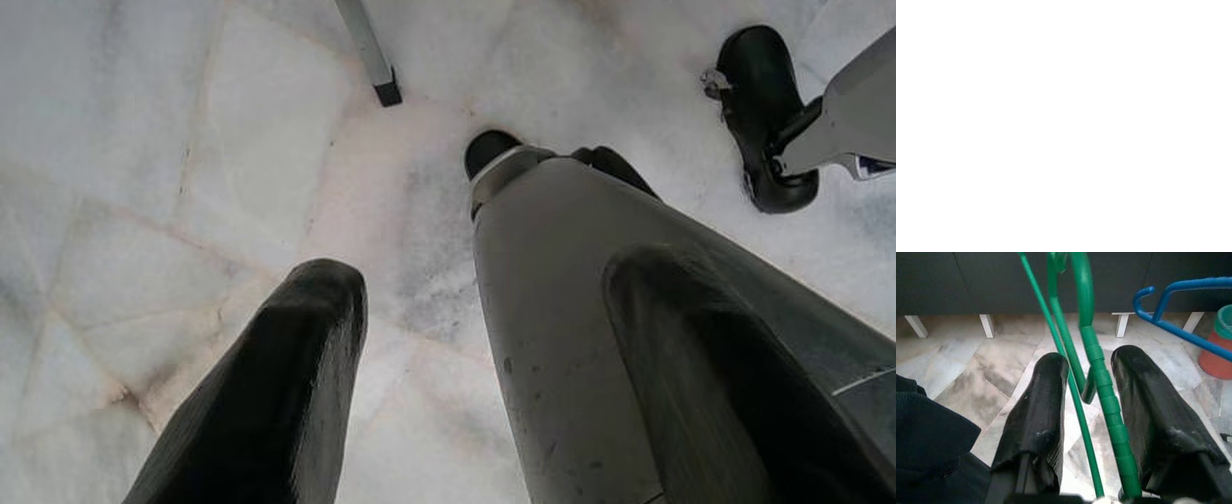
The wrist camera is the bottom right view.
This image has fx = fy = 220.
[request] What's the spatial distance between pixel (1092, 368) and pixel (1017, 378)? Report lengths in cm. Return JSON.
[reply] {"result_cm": 97.6}
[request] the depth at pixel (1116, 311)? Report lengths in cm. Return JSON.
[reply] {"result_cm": 97.8}
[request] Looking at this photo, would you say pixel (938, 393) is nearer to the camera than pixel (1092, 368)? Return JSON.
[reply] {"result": false}
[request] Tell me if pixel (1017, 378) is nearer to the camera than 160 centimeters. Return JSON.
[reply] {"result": true}
